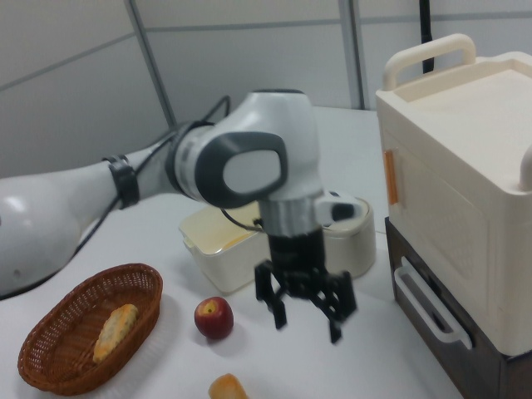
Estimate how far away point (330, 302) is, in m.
0.672
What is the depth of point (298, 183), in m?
0.608
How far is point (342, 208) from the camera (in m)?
0.636
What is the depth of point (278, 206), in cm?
61.5
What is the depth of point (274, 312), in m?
0.730
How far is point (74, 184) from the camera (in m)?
0.548
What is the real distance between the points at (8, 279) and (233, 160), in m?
0.245
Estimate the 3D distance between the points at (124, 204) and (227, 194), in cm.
14.7
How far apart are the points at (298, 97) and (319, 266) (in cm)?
21.8
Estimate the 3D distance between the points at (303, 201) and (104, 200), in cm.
23.7
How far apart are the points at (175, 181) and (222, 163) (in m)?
0.092
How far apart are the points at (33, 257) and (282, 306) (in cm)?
37.4
